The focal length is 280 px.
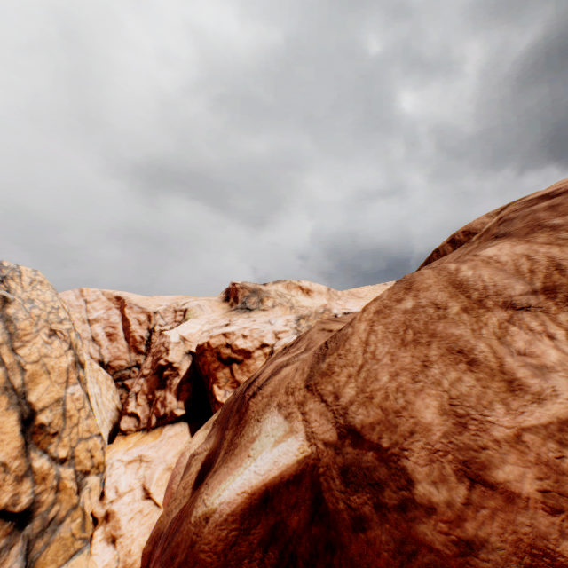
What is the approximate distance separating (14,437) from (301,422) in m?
21.0

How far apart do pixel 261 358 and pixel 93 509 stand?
15.1 metres

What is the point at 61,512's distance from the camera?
58.0 ft

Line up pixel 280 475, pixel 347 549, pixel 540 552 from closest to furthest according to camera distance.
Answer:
pixel 540 552
pixel 347 549
pixel 280 475

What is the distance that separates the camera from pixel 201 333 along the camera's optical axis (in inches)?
1225

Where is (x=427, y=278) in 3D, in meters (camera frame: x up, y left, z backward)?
(0.10, -2.51, -4.98)

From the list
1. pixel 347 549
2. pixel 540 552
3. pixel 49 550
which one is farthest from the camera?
pixel 49 550

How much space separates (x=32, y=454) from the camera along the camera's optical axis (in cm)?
1688

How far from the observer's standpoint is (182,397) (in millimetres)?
25266

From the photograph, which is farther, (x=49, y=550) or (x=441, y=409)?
(x=49, y=550)

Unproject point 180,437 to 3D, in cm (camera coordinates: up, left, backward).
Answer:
(-1295, 874, -2402)

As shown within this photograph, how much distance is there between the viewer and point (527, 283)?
402 cm

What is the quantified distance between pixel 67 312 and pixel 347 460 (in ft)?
93.3

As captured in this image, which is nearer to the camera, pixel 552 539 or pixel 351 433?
pixel 552 539

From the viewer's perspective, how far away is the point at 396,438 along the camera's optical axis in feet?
9.75

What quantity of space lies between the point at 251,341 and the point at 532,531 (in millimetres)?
23273

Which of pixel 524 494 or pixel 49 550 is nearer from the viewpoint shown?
pixel 524 494

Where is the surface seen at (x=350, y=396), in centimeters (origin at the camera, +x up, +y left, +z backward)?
(-145, -85, -367)

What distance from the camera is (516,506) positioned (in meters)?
2.30

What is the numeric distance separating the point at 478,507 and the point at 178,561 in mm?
3591

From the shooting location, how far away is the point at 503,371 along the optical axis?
3109 millimetres

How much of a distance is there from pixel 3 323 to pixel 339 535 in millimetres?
22593

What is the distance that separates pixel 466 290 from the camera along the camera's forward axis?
14.2 ft
